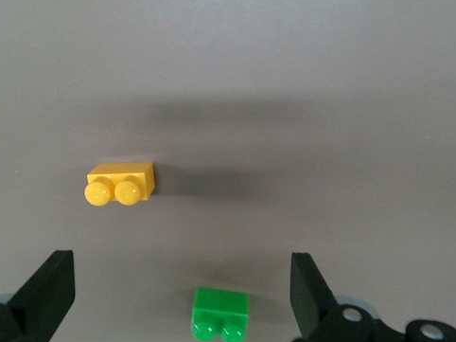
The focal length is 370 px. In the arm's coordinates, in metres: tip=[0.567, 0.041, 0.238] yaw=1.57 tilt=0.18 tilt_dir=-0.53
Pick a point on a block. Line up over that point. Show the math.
Block: pixel (122, 183)
Going straight down, the gripper lands at: (217, 125)
Error right in the image ≈ -0.092 m
Error up in the image ≈ -0.046 m
Image right, in the arm's axes = (cos(yaw), sin(yaw)) = (cos(1.57), sin(1.57)) = (0.001, 1.000)
Image up, in the arm's axes = (-sin(yaw), cos(yaw)) = (-1.000, 0.001)
Move = error right × image right + error up × image up = -0.092 × (0.001, 1.000) + (-0.046) × (-1.000, 0.001) = (0.046, -0.092) m
New position = tip + move = (0.567, 0.041) + (0.046, -0.092) = (0.613, -0.051) m
Distance to move = √(0.046² + (-0.092)²) = 0.103 m
Lined up before the move (within 0.02 m)? 0.103 ≥ 0.02, so no
